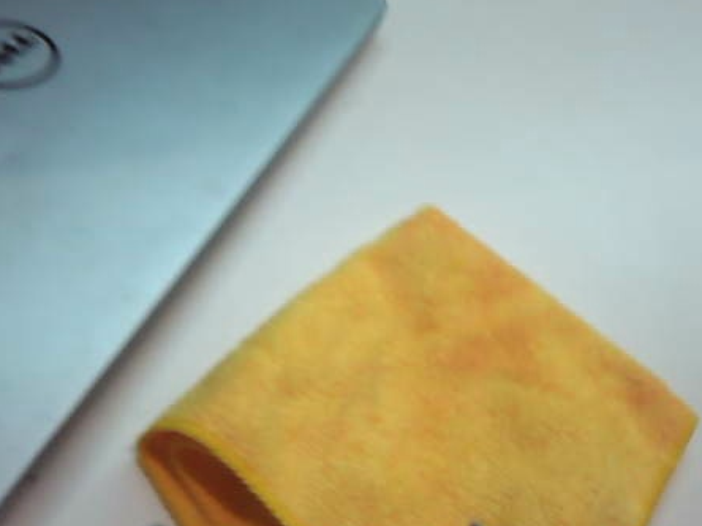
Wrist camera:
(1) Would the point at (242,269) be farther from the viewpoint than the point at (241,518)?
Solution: yes
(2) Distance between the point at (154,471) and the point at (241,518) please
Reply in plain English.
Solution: It's about 3.3 cm.
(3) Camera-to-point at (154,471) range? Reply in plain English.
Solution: Maybe 23.4 cm.
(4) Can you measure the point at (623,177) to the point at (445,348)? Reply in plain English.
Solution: 18.1 cm or so.
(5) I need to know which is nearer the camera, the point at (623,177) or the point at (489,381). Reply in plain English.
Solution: That would be the point at (489,381).
